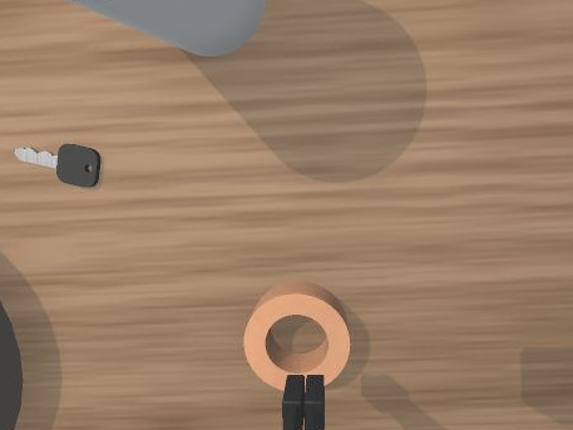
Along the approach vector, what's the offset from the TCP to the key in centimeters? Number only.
5.1
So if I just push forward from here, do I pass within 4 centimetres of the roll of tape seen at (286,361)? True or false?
true
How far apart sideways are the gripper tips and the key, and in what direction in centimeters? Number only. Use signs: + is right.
-12.5
